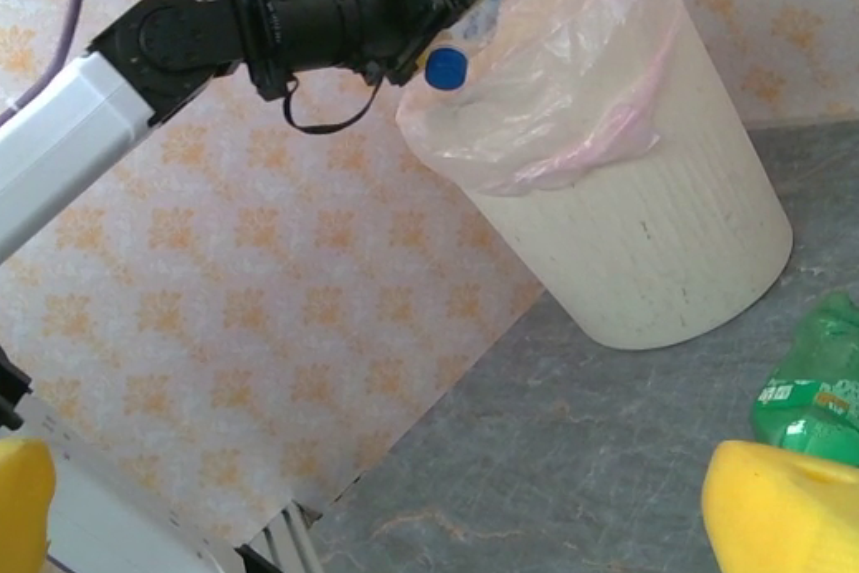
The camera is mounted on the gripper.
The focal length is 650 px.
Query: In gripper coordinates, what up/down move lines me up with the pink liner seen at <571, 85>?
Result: 37 millimetres down
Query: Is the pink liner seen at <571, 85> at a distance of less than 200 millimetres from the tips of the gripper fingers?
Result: No
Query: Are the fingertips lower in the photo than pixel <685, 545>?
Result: No
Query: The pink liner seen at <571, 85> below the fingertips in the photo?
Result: No
